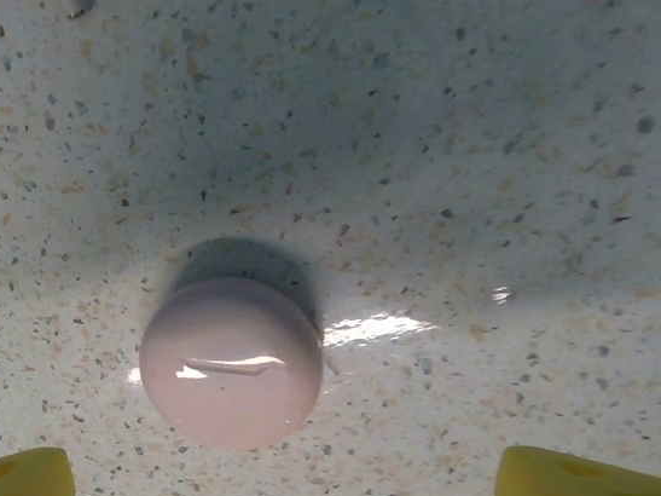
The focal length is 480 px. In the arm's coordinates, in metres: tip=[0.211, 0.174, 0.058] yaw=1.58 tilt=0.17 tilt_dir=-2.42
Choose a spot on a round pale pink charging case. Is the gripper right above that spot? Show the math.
Round pale pink charging case: at (230, 351)
Spot straight below the gripper: (295, 395)
Gap right in the picture ≈ -0.016 m
Gap up in the picture ≈ 0.012 m
Picture right, in the arm's axes = (cos(yaw), sin(yaw)) = (cos(1.58), sin(1.58)) = (-0.009, 1.000)
Picture up, in the arm's axes = (-sin(yaw), cos(yaw)) = (-1.000, -0.009)
Move = gap right * picture right + gap up * picture up = -0.016 * (-0.009, 1.000) + 0.012 * (-1.000, -0.009) = (-0.012, -0.016) m
Target = tip + move = (0.211, 0.174) + (-0.012, -0.016) = (0.199, 0.158) m
Distance to move = sqrt((-0.012)^2 + (-0.016)^2) = 0.02000 m
Lined up (within 0.02 m)? 0.02000 >= 0.02, so no
